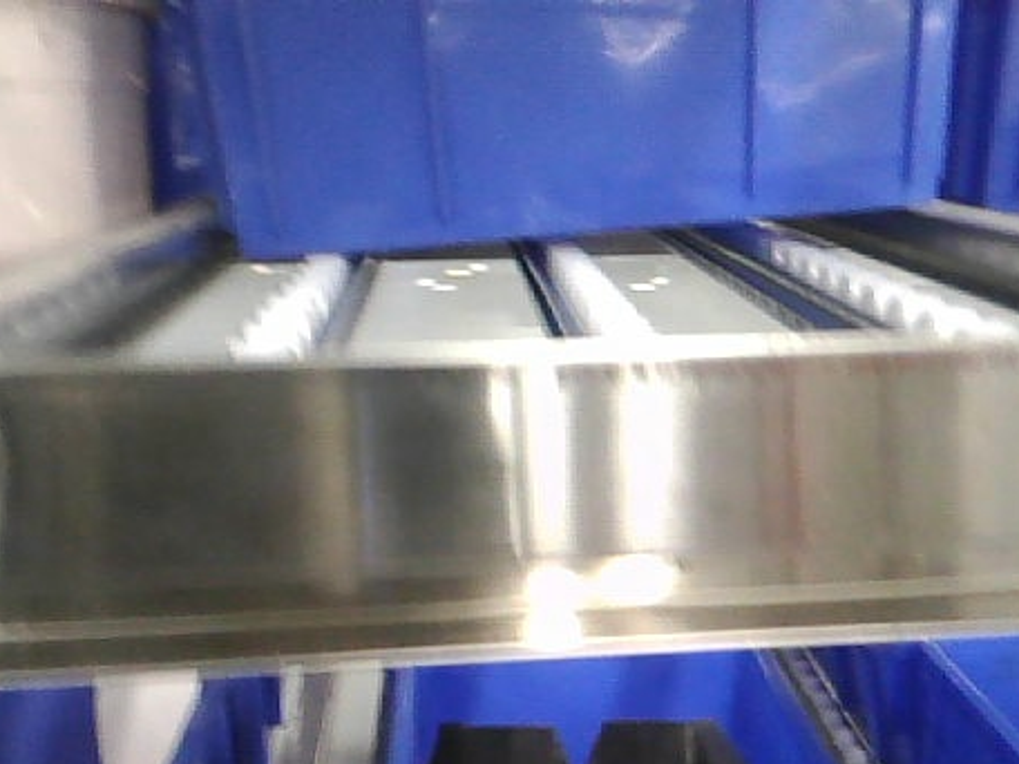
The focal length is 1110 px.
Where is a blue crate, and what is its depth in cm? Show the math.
Position in the image: (383, 123)
Endpoints: (217, 128), (944, 128)
Span in the image = 944 - 217 = 727 px
Real span ≈ 43.1 cm
Depth = focal length × real span / span in the image = 1110 × 43.1 / 727 = 65.8 cm
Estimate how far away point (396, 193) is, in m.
0.655
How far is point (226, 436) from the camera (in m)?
0.303
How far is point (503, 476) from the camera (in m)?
0.315
